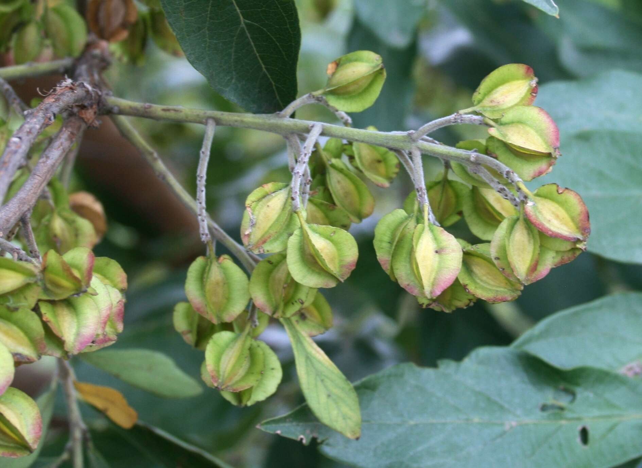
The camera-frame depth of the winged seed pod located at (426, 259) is 223 millimetres.
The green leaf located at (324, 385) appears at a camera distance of 243 millimetres.
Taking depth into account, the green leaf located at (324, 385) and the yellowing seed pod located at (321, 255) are 38 millimetres apart.
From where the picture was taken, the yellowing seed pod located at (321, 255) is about 224 millimetres away.
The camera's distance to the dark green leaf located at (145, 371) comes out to 310 millimetres.
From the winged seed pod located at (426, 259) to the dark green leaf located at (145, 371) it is 124 millimetres.
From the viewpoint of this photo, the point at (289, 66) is 266 millimetres away.
